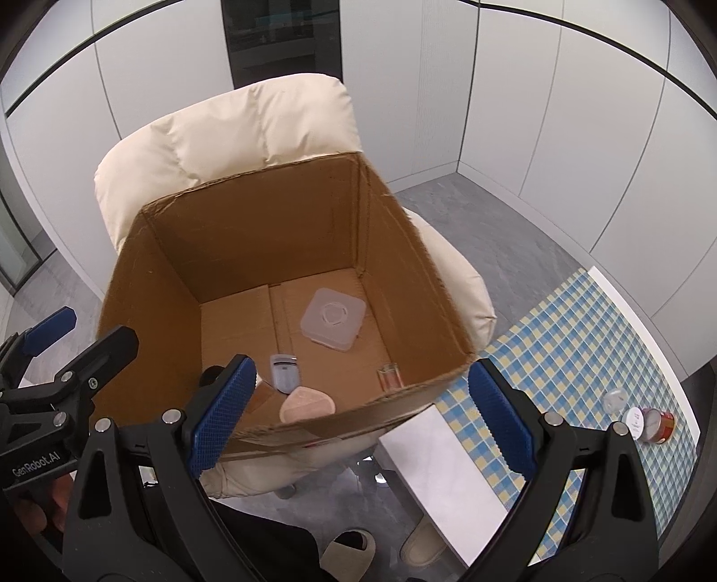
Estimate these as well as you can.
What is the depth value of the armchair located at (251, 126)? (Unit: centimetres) That's 41.6 centimetres.
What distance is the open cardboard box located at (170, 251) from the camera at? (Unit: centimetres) Estimated at 32.3 centimetres.
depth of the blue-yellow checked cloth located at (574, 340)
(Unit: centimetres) It's 33.6 centimetres away.
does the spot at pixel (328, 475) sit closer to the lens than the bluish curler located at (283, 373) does No
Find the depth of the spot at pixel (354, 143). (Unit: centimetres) The camera is 46.3 centimetres from the spot at pixel (354, 143).
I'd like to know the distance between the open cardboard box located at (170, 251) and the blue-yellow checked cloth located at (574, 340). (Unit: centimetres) roughly 62.6 centimetres
